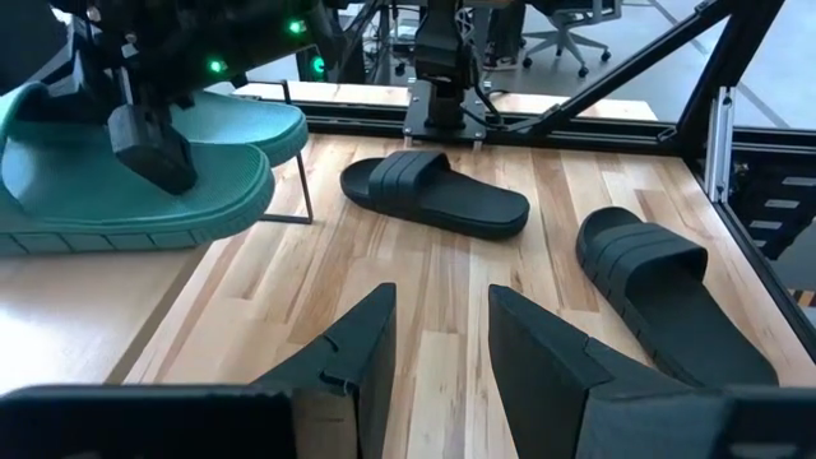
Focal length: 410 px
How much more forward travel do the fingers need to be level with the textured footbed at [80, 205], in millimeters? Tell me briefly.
The approach-axis offset between the TCP and the textured footbed at [80, 205] is 161 mm.

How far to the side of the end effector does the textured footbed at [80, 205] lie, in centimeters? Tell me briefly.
Taken left-right from the claw, the textured footbed at [80, 205] is located 22.7 cm left.

